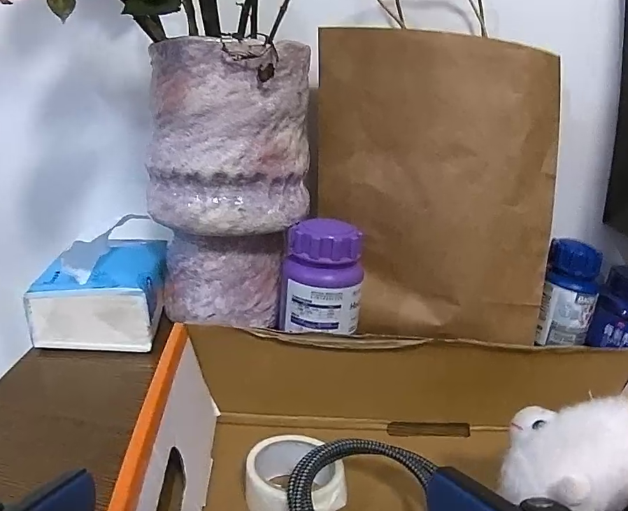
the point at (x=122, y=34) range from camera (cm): 46.9
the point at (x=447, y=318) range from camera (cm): 43.3
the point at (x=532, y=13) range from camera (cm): 42.6
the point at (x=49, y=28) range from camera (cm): 46.8
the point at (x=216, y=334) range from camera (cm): 30.0
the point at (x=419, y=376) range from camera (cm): 31.9
